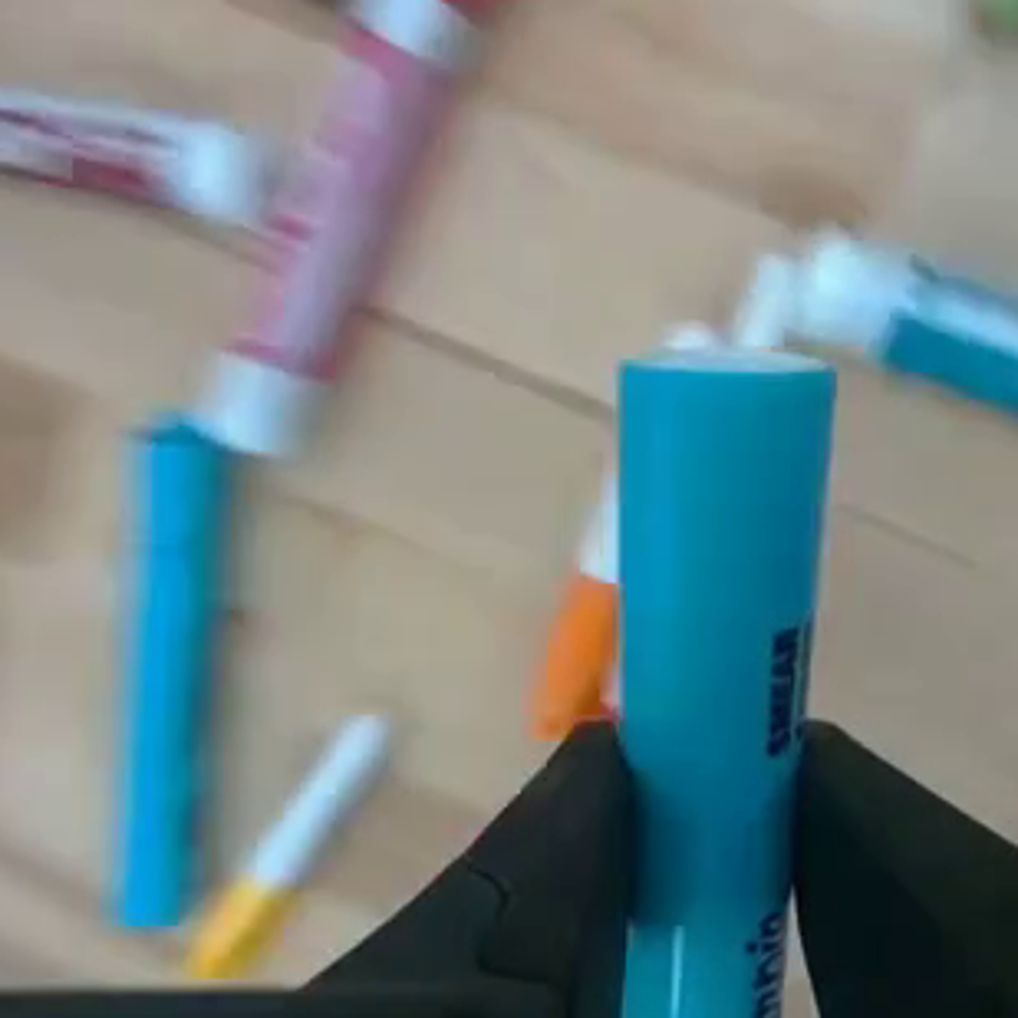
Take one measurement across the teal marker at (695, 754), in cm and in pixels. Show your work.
True span ≈ 1.5 cm
Endpoints: (624, 754), (798, 754)
Span in pixels = 798 - 624 = 174 px
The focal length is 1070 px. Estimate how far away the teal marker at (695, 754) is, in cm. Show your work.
Depth = focal length * true span / span in pixels = 1070 * 1.5 / 174 = 9.2 cm
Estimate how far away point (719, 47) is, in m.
0.190
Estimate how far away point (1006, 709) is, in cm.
20.2
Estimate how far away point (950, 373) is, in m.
0.179
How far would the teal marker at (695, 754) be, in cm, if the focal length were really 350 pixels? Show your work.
Depth = focal length * true span / span in pixels = 350 * 1.5 / 174 = 3.0 cm
